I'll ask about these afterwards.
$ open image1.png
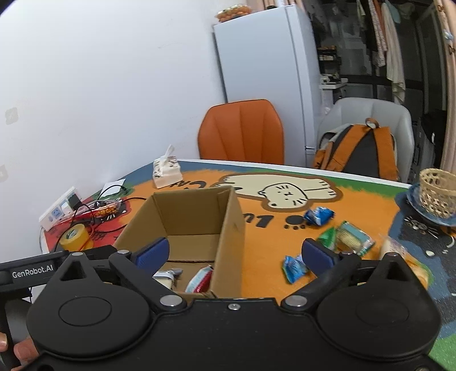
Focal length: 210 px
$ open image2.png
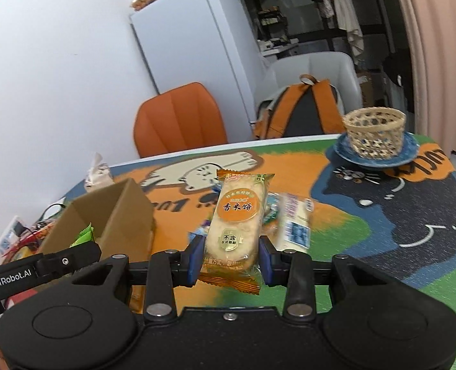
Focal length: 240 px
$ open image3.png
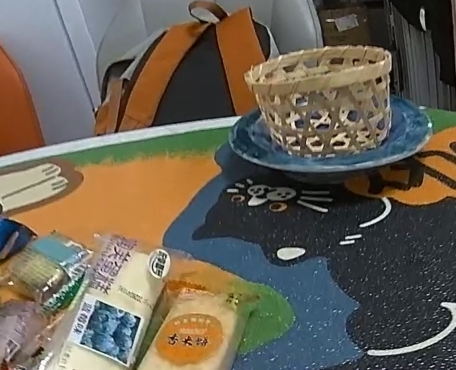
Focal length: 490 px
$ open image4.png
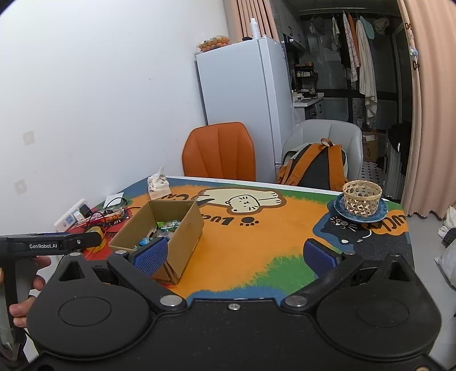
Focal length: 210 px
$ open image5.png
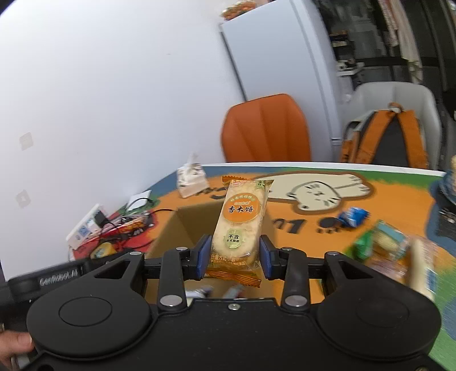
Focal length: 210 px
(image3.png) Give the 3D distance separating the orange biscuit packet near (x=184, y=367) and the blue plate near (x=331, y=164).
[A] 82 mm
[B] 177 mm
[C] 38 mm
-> [B]
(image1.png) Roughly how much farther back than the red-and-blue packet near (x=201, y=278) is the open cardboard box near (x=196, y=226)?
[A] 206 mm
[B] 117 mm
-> [B]
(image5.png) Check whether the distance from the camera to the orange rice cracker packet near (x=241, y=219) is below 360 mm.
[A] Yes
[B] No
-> [A]
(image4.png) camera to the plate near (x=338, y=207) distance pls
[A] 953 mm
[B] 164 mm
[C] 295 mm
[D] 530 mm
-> [D]
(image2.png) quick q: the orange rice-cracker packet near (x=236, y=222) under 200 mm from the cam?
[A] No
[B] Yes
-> [B]
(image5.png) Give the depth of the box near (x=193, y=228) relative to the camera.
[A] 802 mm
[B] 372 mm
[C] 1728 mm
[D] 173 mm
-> [B]
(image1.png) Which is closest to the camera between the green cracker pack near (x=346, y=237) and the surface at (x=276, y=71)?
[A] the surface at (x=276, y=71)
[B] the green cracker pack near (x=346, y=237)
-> [B]
